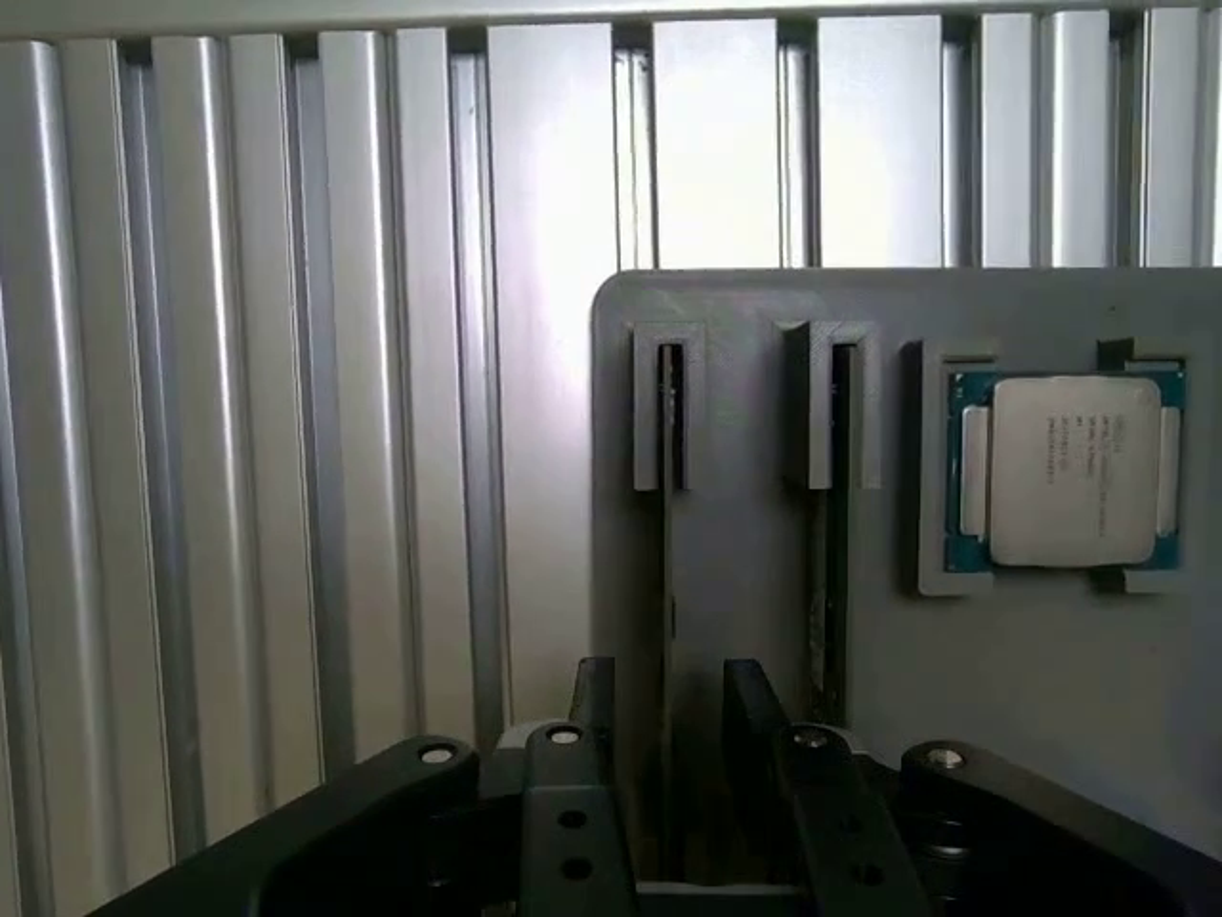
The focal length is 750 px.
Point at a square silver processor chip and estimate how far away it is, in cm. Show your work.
Pixel: (1075, 438)
Endpoints: (1074, 377), (1074, 566)
Span in the image = 566 − 377 = 189 px
Real span ≈ 4.2 cm
Distance from the camera = focal length × real span / span in the image = 750 × 4.2 / 189 = 16.7 cm
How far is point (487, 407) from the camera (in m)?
0.19
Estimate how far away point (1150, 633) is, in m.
0.18
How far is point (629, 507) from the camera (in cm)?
18.1
